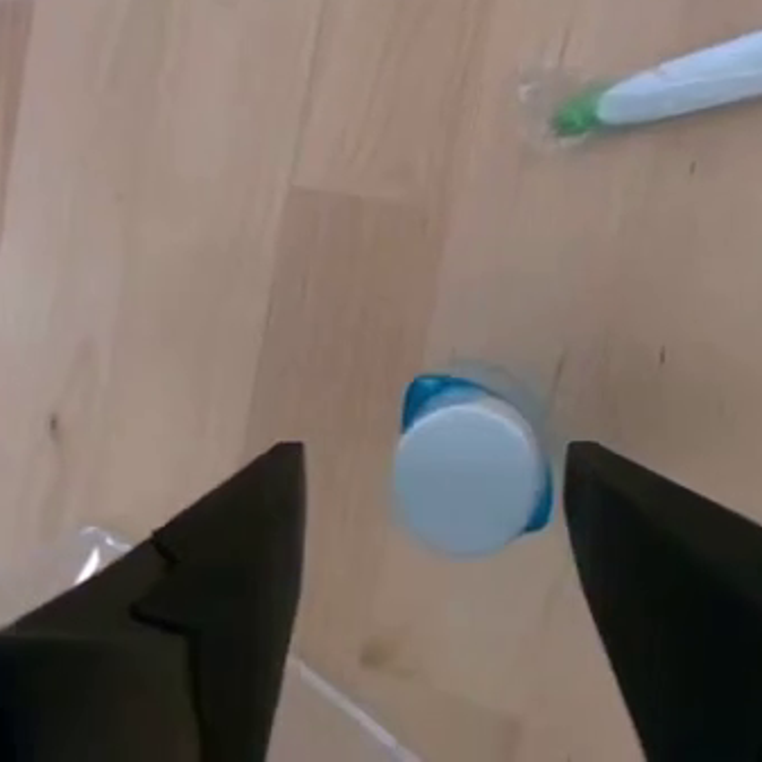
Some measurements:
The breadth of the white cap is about 2.5 centimetres.
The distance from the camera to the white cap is 11.6 centimetres.
